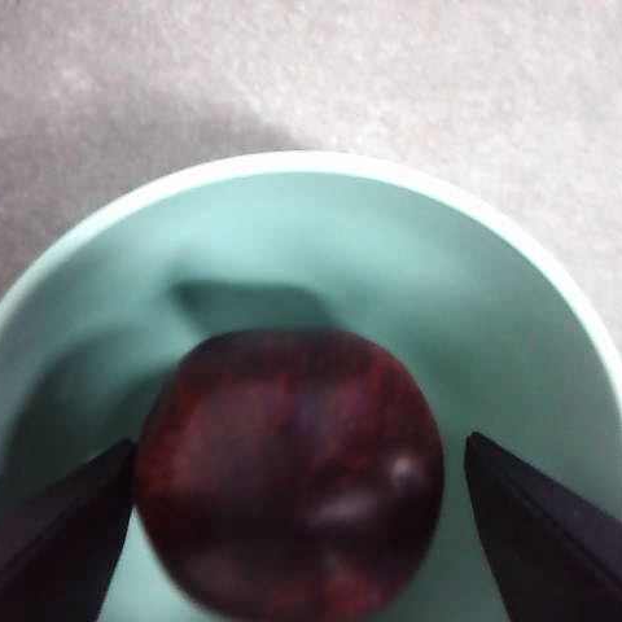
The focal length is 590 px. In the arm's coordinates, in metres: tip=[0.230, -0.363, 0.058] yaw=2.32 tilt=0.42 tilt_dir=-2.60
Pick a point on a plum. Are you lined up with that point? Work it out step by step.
Plum: pixel (288, 480)
Going straight down, the gripper lands at: (308, 453)
Error right in the picture ~ -0.006 m
Error up in the picture ~ 0.002 m
Picture right, in the arm's axes = (cos(yaw), sin(yaw)) = (cos(2.32), sin(2.32)) = (-0.681, 0.732)
Picture up, in the arm's axes = (-sin(yaw), cos(yaw)) = (-0.732, -0.681)
Move = error right * picture right + error up * picture up = -0.006 * (-0.681, 0.732) + 0.002 * (-0.732, -0.681) = (0.003, -0.006) m
Goal = tip + move = (0.230, -0.363) + (0.003, -0.006) = (0.233, -0.369) m
Distance to move = sqrt(0.003**2 + (-0.006)**2) = 0.007 m
Lined up (within 0.02 m)? 0.007 < 0.02, so yes
